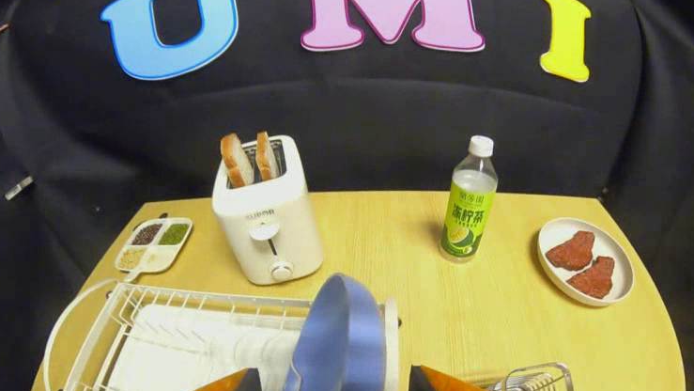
Prompt: What's the range from the camera to the counter at 481,313? No need to be exact.
Response: 35 centimetres

Prompt: What's the range from the camera to the spot at 190,350? No need to be exact.
Response: 32 centimetres

Prompt: What's the range from the camera to the white dish rack at 105,351? No need to be exact.
Response: 31 centimetres

Prompt: What's the range from the camera to the spot at 158,212? No need to be exact.
Response: 65 centimetres

Prompt: What's the range from the camera to the spot at 210,41? No need to be exact.
Response: 48 centimetres

Prompt: What's the range from the camera to the spot at 427,361? No need to be exact.
Response: 30 centimetres

Prompt: The spot at 362,83 and the spot at 385,269: which of them is farther from the lens?
Response: the spot at 362,83

